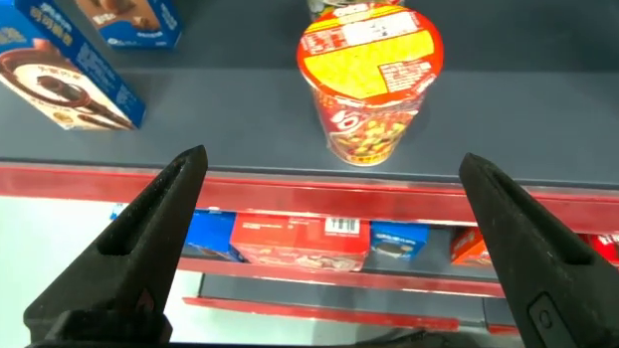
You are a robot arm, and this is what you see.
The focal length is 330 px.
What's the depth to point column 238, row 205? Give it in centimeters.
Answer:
approximately 32.3 centimeters
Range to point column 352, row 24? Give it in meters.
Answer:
approximately 0.225 meters
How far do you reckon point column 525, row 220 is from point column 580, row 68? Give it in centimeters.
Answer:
approximately 34.2 centimeters
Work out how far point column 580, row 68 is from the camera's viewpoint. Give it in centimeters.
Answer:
approximately 32.7 centimeters
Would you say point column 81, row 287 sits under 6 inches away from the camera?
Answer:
yes
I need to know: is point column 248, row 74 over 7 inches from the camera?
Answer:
yes
